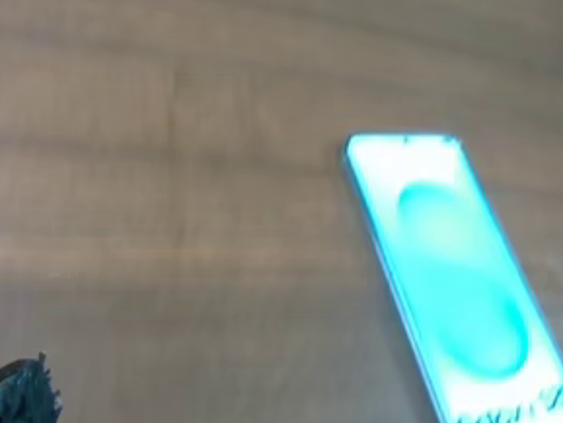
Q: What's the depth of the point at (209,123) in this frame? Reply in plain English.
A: Its depth is about 27.2 cm.
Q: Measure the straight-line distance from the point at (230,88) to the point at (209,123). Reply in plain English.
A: Estimated: 2.5 cm.
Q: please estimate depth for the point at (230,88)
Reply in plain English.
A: 28.7 cm, roughly.
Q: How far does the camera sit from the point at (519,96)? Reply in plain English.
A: 37.9 cm or so.
